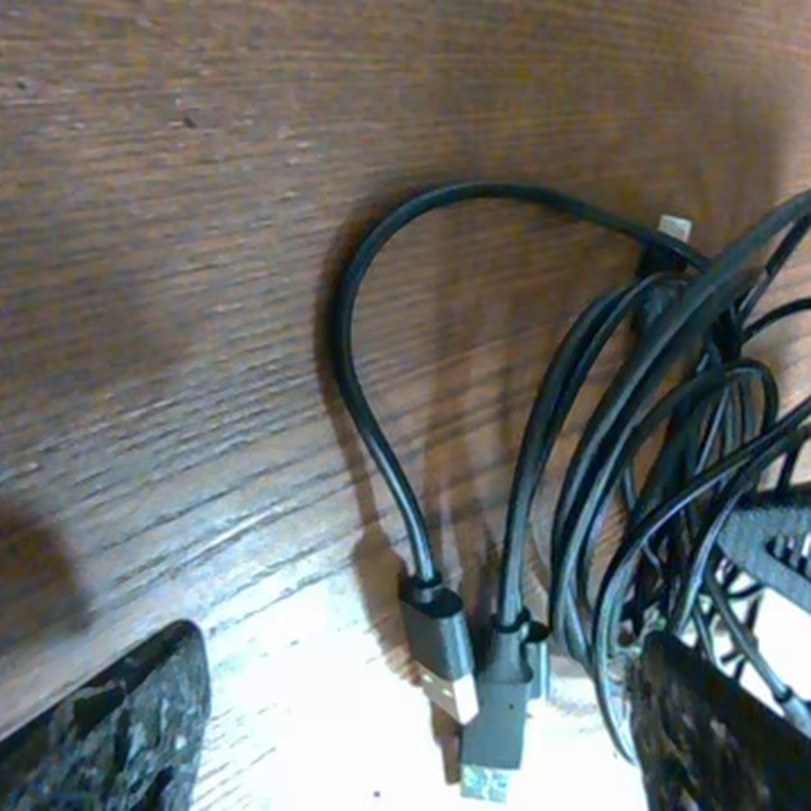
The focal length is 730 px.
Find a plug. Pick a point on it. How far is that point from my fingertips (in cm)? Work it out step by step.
Where the fingertips would meet: at (429, 665), depth ≈ 9.5 cm
Plug: at (431, 607), depth ≈ 13.8 cm
Forward = object depth - fingertip depth = 13.8 - 9.5 = 4.3 cm
Right of the fingertips ≈ 0.0 cm
Down from the fingertips ≈ 0.4 cm
Straight-line distance = √(forward² + right² + down²) = √(4.3² + 0.0² + 0.4²) = 4.3 cm
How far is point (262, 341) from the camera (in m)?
0.110
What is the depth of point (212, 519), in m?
0.110
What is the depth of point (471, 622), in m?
0.158
